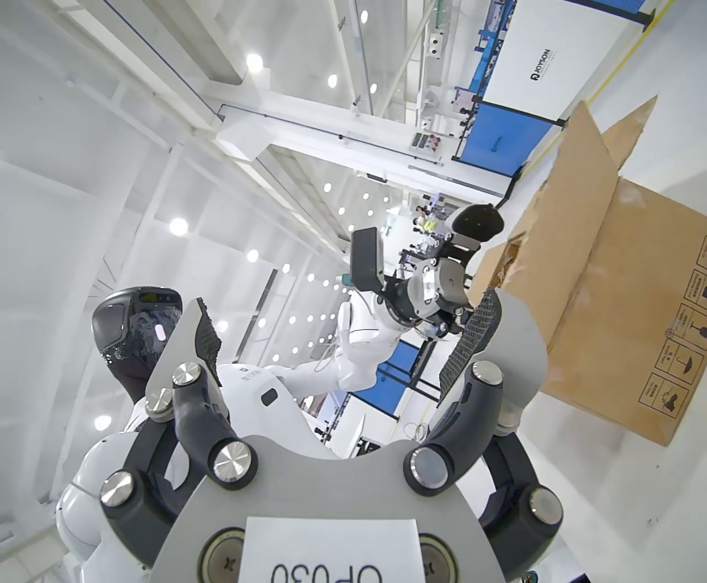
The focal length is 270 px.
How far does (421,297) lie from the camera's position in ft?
1.11

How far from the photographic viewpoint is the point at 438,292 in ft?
1.04

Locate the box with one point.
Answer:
(608, 308)

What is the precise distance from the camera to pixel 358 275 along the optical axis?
0.30 metres

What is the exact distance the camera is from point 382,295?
370 millimetres

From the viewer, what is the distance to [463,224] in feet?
0.98

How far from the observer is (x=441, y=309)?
32.5cm
